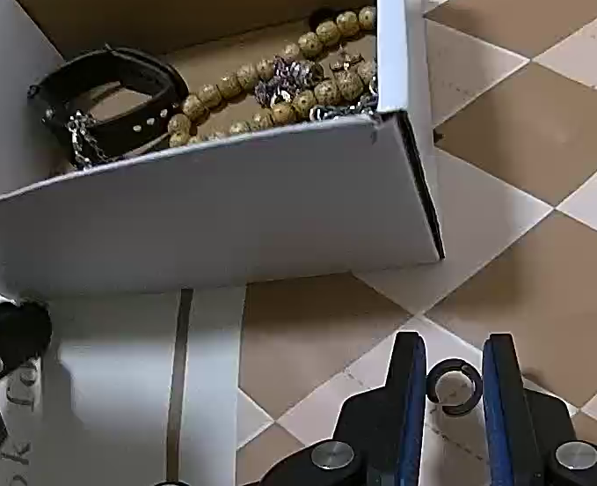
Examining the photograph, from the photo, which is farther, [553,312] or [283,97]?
[283,97]

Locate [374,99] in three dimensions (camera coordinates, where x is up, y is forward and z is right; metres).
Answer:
(0.048, 0.179, 0.025)

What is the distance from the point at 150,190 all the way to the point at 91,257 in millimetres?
51

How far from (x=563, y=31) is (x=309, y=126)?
0.435 feet

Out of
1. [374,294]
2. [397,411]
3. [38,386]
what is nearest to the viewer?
[397,411]

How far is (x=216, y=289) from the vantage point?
0.580 ft

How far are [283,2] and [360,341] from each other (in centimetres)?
14.0

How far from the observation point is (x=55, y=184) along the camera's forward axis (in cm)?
11.9

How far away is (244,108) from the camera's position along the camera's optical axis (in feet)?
0.669

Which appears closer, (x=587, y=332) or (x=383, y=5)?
(x=383, y=5)

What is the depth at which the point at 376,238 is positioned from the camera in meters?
0.139

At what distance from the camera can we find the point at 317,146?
0.103 m

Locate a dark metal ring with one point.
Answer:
(455, 386)

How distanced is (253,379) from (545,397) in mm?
93

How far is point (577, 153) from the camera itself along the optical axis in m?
0.151

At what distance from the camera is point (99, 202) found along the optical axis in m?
0.127

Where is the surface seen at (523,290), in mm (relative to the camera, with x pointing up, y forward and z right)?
(-14, 141, 62)

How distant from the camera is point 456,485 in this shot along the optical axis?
12.7 centimetres
